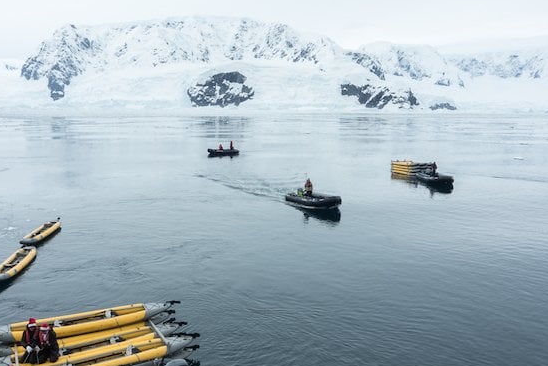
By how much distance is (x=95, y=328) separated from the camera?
725 inches

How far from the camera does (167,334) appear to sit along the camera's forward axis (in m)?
18.6

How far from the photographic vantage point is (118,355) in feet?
55.1

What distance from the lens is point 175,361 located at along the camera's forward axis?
1499 cm

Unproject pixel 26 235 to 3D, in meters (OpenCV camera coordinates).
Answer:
(-16.85, 3.73, 33.53)

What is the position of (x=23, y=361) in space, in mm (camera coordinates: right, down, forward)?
(-8352, 6001, 16116)

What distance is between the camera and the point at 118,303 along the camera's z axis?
22.8 metres

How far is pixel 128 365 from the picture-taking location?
16.2 m

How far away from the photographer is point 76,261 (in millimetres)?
28675

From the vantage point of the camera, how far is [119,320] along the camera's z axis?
18857 mm

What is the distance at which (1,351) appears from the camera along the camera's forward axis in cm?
1702

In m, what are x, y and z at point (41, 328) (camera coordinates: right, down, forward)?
(-7.92, 5.01, 16.59)
